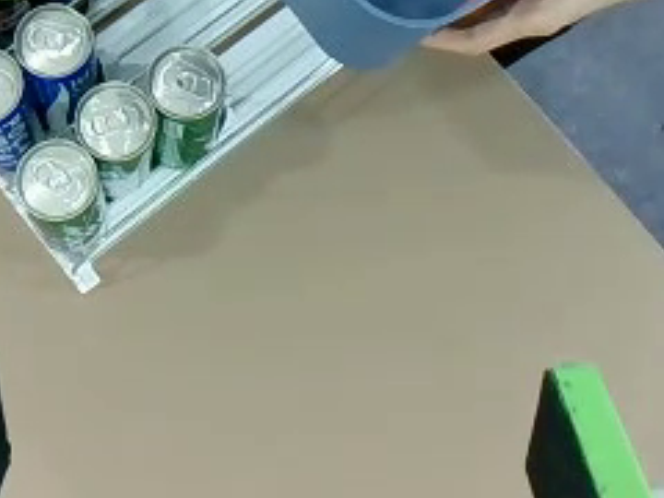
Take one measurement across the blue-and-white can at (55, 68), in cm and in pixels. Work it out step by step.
True span ≈ 4.4 cm
Edge pixels: (29, 77), (95, 55)
Span in pixels = √((95 - 29)² + (77 - 55)²) = 70 px
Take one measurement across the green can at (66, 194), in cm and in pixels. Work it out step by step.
True span ≈ 5.0 cm
Edge pixels: (27, 214), (99, 178)
Span in pixels = √((99 - 27)² + (214 - 178)²) = 80 px
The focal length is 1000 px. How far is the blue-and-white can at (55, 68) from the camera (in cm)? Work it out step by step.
Depth = focal length · true span / span in pixels = 1000 · 4.4 / 70 = 62.9 cm
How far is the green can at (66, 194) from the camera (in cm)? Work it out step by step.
Depth = focal length · true span / span in pixels = 1000 · 5.0 / 80 = 62.5 cm
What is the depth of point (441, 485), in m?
0.70
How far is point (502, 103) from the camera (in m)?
0.80
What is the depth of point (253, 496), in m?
0.69
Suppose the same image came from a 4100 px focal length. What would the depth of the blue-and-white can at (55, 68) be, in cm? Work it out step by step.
Depth = focal length · true span / span in pixels = 4100 · 4.4 / 70 = 257.7 cm
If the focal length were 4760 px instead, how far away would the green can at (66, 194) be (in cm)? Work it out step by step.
Depth = focal length · true span / span in pixels = 4760 · 5.0 / 80 = 297.5 cm
